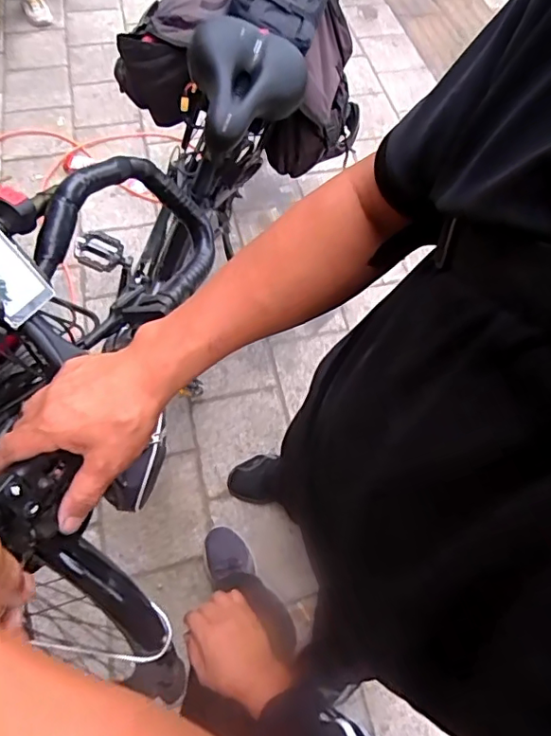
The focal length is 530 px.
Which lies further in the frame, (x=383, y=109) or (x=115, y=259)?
(x=383, y=109)

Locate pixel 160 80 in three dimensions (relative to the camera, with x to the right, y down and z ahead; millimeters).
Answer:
(-228, -567, 966)

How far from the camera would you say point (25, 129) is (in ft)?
5.733

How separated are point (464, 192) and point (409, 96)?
2080 millimetres

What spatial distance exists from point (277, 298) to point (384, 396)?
134mm

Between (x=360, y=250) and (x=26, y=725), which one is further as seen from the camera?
(x=360, y=250)

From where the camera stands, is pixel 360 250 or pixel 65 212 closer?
pixel 360 250

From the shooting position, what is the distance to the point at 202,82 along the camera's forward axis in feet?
2.576

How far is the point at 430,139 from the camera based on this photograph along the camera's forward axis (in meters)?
0.314

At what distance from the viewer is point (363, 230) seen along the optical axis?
400 mm

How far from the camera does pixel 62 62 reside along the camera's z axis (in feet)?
6.118

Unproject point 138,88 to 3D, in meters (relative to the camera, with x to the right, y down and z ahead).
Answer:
(-0.276, -0.561, 0.987)

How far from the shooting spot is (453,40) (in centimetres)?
208.7

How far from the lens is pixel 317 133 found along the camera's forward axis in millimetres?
1110

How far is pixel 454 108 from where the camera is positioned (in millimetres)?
291

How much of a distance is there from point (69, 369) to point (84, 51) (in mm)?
1935

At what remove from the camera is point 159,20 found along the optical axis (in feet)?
3.153

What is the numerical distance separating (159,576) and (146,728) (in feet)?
3.670

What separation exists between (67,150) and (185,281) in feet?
4.551

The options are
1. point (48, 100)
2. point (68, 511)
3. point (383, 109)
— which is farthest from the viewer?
point (383, 109)

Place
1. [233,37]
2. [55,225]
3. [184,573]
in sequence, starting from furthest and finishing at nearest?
[184,573], [233,37], [55,225]

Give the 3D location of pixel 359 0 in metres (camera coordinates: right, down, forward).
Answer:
(0.368, -1.592, 2.087)

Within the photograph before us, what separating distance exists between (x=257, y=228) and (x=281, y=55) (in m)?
0.981
